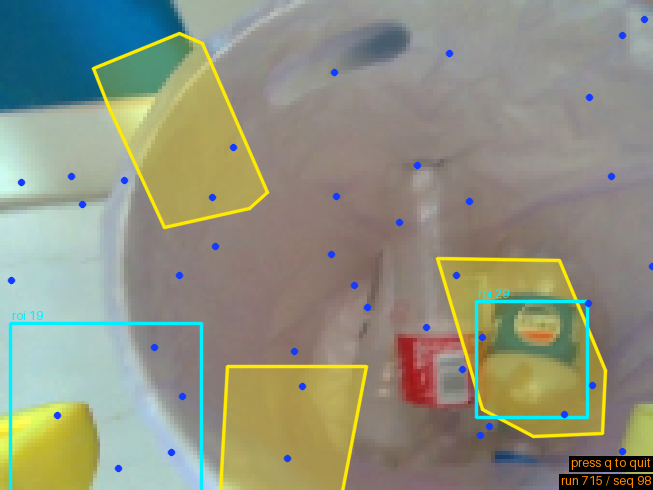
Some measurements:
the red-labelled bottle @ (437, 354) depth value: 343 millimetres
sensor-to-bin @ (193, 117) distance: 254 millimetres
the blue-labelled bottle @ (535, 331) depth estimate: 318 millimetres
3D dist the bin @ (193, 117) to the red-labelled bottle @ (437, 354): 208 millimetres
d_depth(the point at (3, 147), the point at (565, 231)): 202 millimetres
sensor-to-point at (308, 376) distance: 452 millimetres
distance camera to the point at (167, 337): 224 millimetres
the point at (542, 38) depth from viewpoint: 271 millimetres
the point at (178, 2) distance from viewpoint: 398 millimetres
